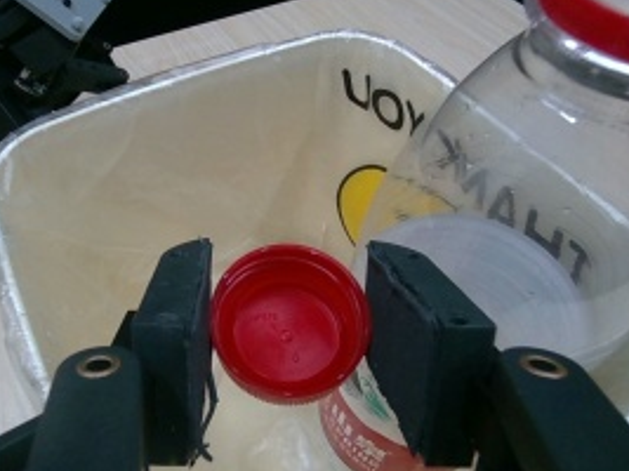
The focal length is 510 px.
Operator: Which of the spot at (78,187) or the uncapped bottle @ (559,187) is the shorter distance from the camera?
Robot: The uncapped bottle @ (559,187), by the look of it.
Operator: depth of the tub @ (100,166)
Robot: 6.9 in, roughly.
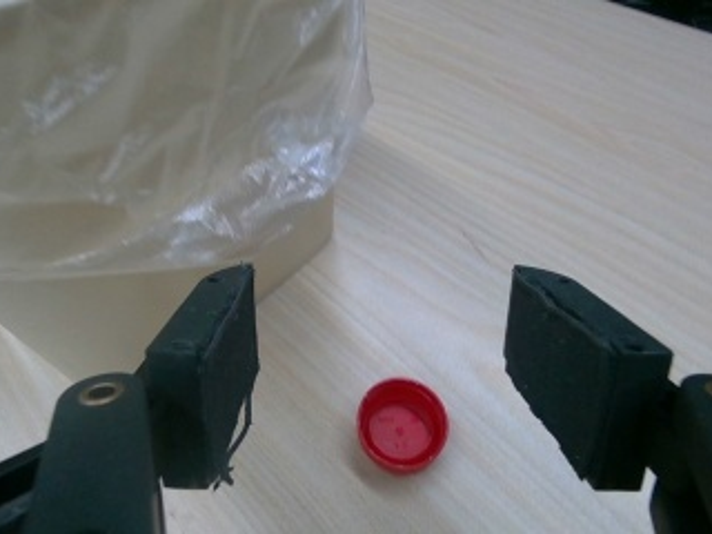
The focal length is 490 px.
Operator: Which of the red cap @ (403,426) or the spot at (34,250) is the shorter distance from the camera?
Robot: The spot at (34,250), by the look of it.
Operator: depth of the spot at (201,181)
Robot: 5.6 in, roughly.
